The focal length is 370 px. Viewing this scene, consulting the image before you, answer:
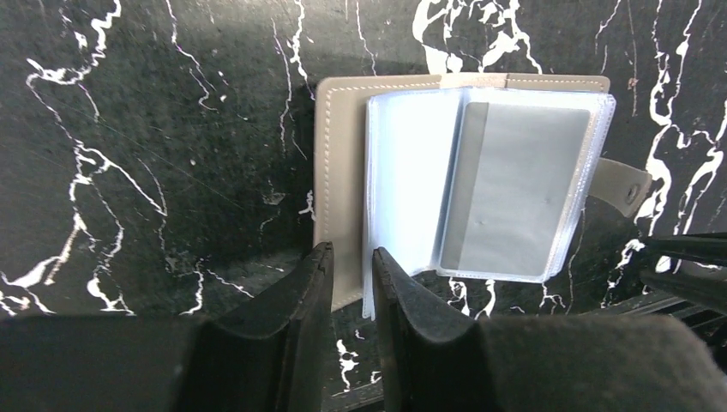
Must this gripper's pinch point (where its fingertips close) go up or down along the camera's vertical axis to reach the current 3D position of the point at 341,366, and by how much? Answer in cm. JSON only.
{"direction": "down", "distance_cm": 7.7}

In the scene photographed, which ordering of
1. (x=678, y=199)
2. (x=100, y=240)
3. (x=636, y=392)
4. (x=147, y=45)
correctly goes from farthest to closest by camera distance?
(x=678, y=199) → (x=100, y=240) → (x=147, y=45) → (x=636, y=392)

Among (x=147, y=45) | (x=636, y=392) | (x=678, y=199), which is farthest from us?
(x=678, y=199)

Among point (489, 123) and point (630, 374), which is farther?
point (489, 123)

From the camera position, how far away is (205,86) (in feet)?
0.467

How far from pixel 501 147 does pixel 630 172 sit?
0.076m

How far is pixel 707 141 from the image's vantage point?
0.230 m

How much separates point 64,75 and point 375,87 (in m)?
0.110

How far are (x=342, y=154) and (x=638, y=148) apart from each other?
191 mm

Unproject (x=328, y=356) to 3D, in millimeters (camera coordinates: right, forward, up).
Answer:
(-16, 217, -86)

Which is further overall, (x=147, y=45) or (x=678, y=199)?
(x=678, y=199)

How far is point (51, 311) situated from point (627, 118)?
30.5 centimetres

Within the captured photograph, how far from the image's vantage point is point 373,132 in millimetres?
135

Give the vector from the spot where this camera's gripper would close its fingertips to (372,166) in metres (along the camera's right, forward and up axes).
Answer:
(0.008, -0.008, 0.034)

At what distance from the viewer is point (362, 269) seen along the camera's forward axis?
0.163 metres

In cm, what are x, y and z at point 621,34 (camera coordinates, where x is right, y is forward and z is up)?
(13.2, 18.2, 8.7)

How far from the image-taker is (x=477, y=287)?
22.7 cm

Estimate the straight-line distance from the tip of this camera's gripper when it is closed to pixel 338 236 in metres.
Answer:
0.009

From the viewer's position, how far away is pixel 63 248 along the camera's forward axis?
0.152 m

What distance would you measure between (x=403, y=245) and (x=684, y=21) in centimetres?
18.7

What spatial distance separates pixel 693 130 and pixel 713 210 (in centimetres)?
7.8

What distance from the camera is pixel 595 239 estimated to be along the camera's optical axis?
23.9 centimetres

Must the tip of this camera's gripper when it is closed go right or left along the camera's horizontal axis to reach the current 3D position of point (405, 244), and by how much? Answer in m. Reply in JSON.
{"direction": "right", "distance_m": 0.025}

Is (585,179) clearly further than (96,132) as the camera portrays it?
Yes

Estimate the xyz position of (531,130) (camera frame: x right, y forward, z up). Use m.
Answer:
(0.076, 0.160, 0.034)

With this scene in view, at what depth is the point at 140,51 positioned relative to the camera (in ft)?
0.434

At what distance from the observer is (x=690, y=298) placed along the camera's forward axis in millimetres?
146
